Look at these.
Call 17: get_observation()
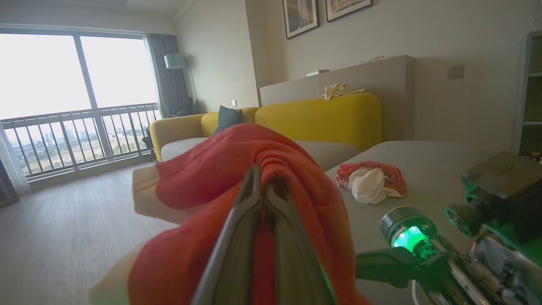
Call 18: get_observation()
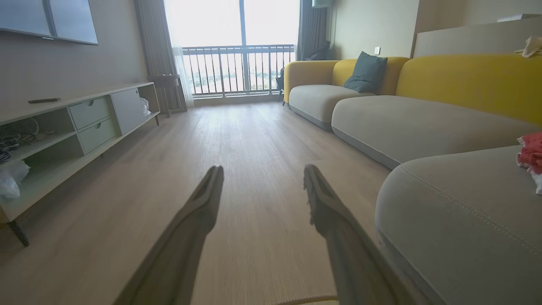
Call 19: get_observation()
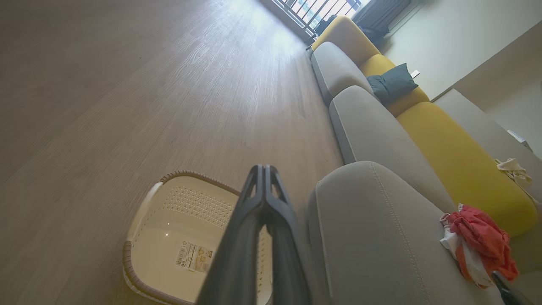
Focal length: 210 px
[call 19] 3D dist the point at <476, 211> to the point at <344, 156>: 0.79 m.
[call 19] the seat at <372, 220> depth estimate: 0.54 m.
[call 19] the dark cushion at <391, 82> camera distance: 1.79 m.
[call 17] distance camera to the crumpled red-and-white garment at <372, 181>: 0.53 m.
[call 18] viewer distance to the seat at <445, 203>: 0.46 m.
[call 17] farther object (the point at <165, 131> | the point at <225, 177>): The point at <165, 131>.
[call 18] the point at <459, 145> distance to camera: 0.78 m.
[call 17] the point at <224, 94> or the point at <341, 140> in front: The point at <341, 140>.
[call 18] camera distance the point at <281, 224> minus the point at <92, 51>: -0.84 m.
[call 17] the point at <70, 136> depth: 2.58 m.
